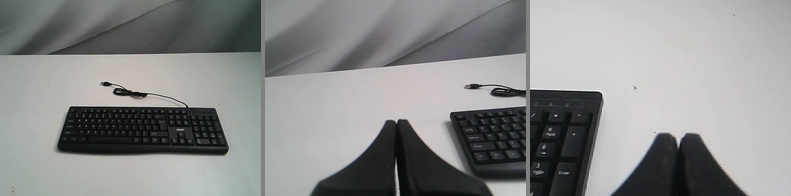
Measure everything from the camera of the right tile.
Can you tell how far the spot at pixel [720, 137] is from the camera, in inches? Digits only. 14.8
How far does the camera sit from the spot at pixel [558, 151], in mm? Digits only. 321
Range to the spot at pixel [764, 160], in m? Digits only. 0.355
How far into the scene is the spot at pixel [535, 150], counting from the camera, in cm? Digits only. 32.4
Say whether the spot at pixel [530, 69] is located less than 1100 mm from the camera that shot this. yes
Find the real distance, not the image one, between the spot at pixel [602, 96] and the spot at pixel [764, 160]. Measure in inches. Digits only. 6.4
